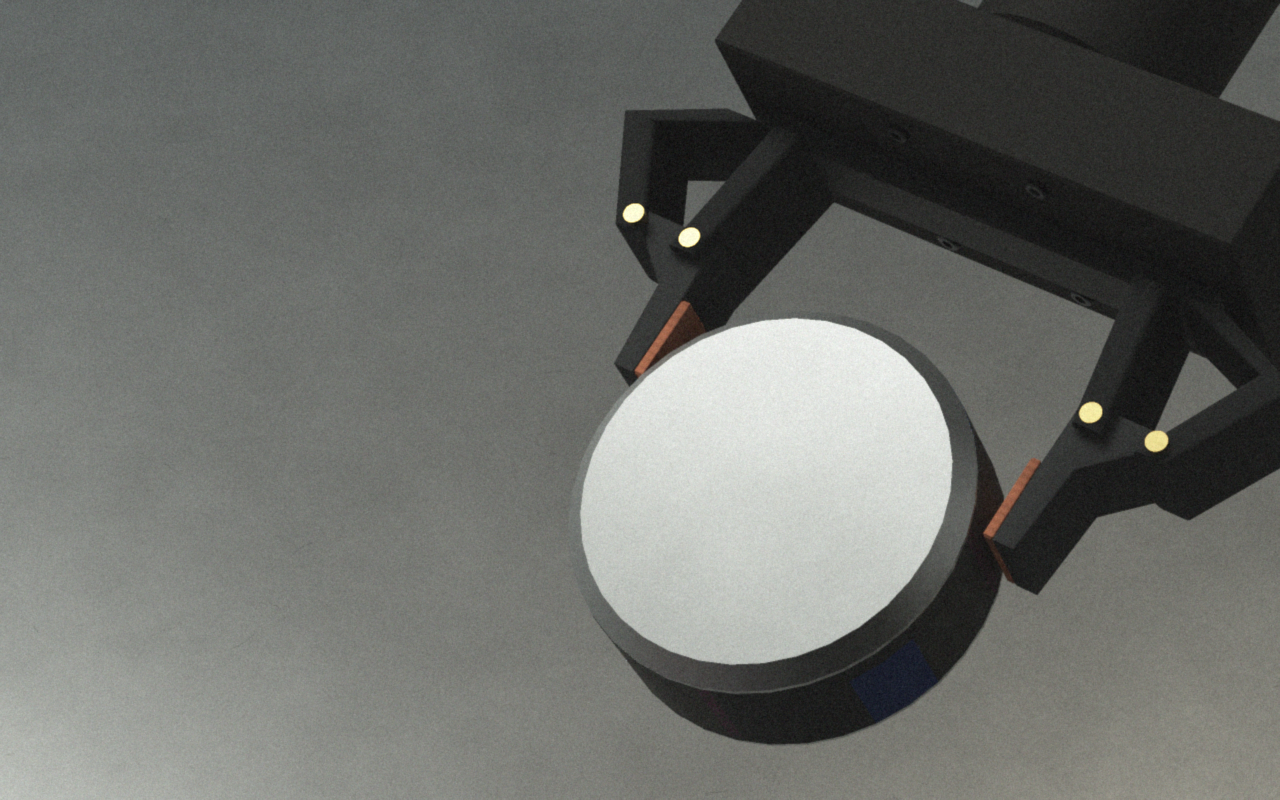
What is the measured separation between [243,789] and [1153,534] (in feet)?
1.012

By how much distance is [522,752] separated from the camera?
105.5 centimetres

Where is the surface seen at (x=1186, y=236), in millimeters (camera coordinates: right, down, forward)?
(106, -32, 684)

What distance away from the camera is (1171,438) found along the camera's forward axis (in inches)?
26.74

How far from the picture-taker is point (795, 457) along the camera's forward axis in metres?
0.698

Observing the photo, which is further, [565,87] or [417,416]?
[565,87]

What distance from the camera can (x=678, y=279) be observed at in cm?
73.7

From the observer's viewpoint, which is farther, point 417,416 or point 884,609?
point 417,416

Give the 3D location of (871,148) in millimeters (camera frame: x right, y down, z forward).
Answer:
(49, -53, 740)

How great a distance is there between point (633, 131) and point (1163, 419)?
0.459 metres

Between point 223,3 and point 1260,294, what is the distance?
679 mm

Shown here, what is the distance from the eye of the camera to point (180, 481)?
1127 mm

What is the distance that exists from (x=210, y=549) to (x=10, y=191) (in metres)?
0.186

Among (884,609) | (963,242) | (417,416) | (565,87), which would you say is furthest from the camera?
(565,87)

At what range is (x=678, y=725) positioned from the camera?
1.066m

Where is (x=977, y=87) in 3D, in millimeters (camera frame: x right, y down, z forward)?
(69, -63, 713)

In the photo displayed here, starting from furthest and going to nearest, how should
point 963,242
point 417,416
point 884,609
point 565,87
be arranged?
point 565,87, point 417,416, point 963,242, point 884,609

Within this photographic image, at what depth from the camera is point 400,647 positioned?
1082mm

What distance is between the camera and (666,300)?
2.411ft

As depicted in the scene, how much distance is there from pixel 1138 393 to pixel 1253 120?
0.058 m

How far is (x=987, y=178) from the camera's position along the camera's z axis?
2.354 feet

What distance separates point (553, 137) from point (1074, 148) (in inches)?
22.66

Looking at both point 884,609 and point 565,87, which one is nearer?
point 884,609
